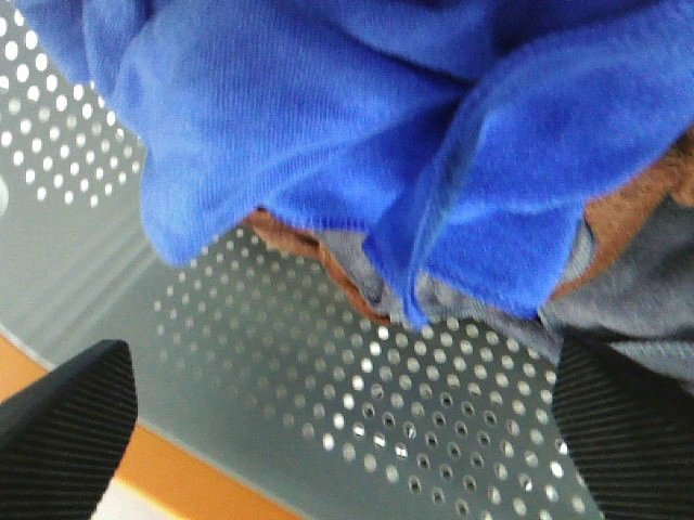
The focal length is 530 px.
The grey cloth at (641,303) sits deeper in the scene than the towel at (358,130), by 0.043 metres.
Judging by eye, point (75,150) is 0.270 metres from the camera.
Measured from the camera, the perforated wall at (325,380) is 0.262 metres away.
Judging by eye, point (388,333) is 0.279 metres from the camera.
The z-distance from the camera to the rusty brown cloth at (641,207) is 0.182 metres.
Point (522,450) lies at roughly 0.235 metres from the camera.
Point (178,338) appears at a camera distance of 0.277 metres.
As the crow flies, the rusty brown cloth at (641,207) to the towel at (358,130) is 0.102 metres.
